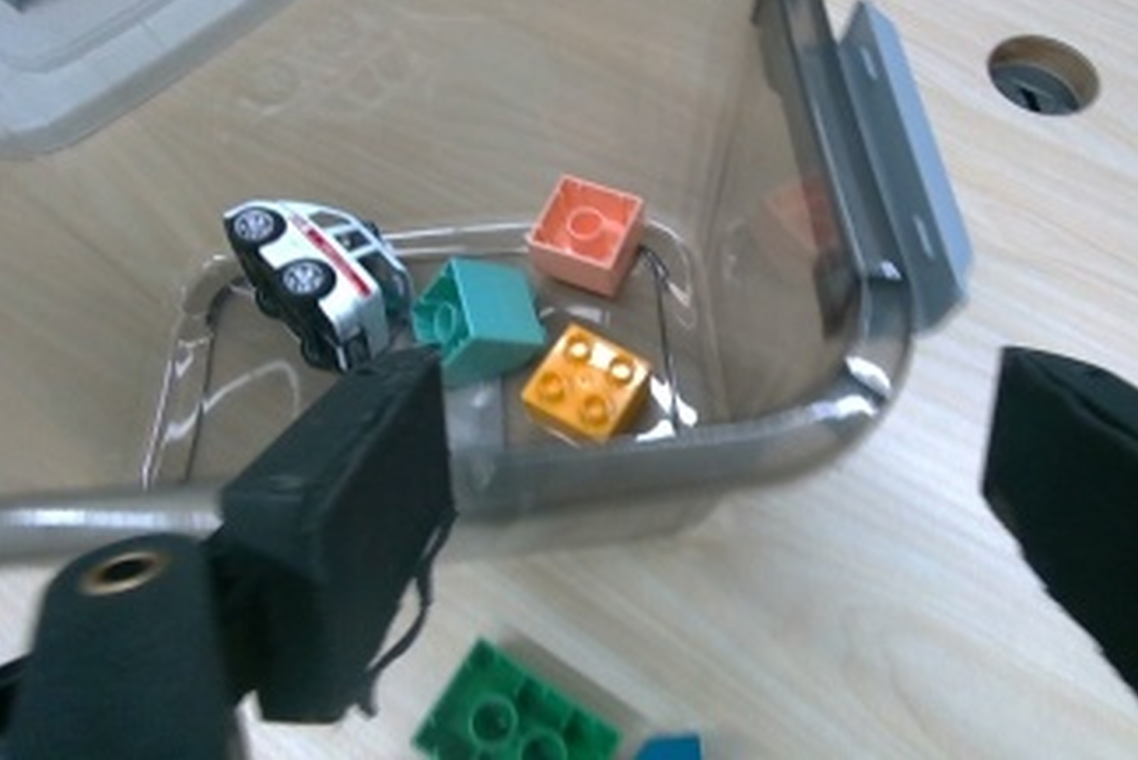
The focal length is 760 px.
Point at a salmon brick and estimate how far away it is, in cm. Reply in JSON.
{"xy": [586, 236], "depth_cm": 26.6}
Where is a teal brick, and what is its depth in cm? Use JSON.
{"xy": [477, 320], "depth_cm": 24.6}
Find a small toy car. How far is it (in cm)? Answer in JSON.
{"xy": [309, 274], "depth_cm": 23.6}
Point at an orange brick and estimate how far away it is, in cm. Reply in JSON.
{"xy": [586, 383], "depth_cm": 24.5}
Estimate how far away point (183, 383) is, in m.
0.271
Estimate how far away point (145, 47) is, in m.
0.333
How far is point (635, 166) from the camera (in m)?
0.314
